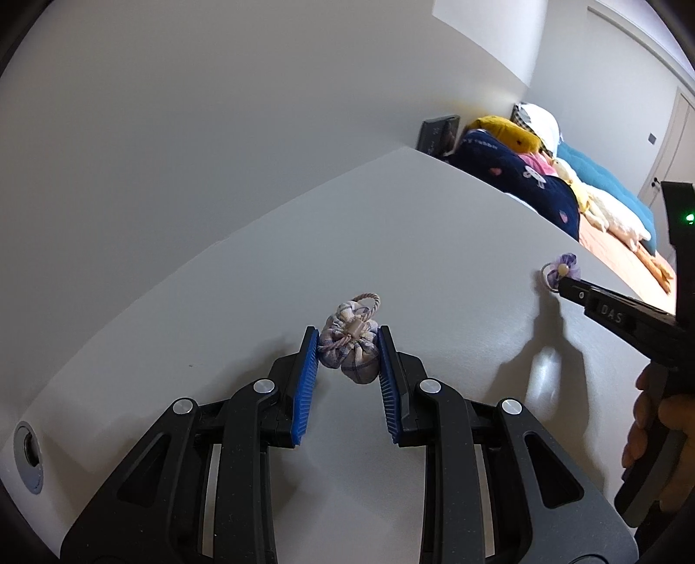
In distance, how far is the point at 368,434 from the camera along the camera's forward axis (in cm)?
12.3

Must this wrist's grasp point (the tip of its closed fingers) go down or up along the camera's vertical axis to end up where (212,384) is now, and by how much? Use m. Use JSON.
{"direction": "down", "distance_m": 0.027}

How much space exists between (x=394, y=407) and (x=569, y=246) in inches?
13.14

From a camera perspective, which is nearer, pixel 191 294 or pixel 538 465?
pixel 538 465

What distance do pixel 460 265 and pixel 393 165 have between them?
173 millimetres

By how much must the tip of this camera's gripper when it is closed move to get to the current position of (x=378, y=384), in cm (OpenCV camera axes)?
(1.7, 2.6, 1.1)

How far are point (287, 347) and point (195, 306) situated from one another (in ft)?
0.24

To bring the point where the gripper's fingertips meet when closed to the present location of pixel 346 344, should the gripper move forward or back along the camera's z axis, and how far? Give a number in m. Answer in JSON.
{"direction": "back", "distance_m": 0.023}

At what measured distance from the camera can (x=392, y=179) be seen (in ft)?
0.96

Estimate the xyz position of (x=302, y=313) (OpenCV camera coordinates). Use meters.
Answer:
(-0.030, 0.023, 0.168)

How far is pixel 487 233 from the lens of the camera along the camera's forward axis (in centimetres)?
24.7

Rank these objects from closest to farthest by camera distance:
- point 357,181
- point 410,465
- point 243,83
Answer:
1. point 410,465
2. point 243,83
3. point 357,181

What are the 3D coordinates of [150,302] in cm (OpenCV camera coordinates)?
(-14.5, 1.9, 15.6)

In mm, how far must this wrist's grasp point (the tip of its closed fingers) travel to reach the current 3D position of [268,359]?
51

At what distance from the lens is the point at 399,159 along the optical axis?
335 mm

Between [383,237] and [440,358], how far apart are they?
0.11 m

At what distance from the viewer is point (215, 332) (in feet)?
0.50

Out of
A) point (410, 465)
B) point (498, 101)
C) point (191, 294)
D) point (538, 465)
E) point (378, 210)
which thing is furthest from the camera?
point (498, 101)

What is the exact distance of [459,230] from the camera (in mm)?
243

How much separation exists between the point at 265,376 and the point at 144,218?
0.411ft

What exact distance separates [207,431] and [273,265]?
14.3 cm

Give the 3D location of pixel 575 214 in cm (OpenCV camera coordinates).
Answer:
(42.4, -11.6, 36.0)

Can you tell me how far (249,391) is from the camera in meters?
0.07

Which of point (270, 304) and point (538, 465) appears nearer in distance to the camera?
point (538, 465)

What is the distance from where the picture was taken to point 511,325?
0.573 feet

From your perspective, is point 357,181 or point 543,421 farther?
point 357,181

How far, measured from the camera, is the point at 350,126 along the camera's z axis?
246 mm
